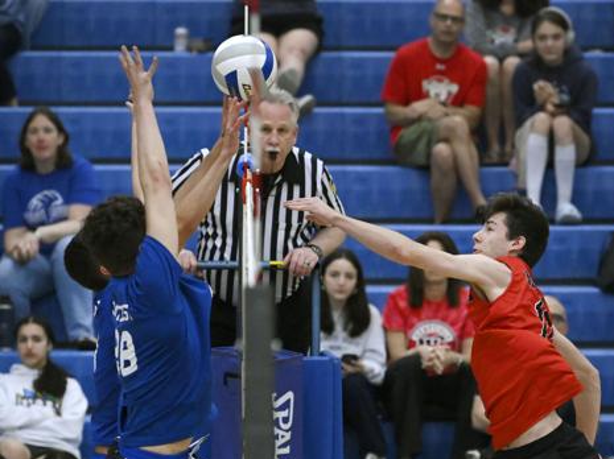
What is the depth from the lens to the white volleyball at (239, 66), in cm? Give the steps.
Opposite edges: (244, 35), (245, 101)
Physical span across the line of sight ~ 24.9 cm
Span in pixels = sqrt((245 - 244)**2 + (101 - 35)**2) = 66 px
Focal length ~ 3250 px
Depth = focal length * physical span / span in pixels = 3250 * 24.9 / 66 = 1226.1 cm
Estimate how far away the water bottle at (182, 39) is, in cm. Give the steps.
Opposite edges: (181, 26), (181, 52)
Physical span across the line of sight ~ 17.3 cm
Span in pixels = 52 - 26 = 26 px
Depth = focal length * physical span / span in pixels = 3250 * 17.3 / 26 = 2162.5 cm
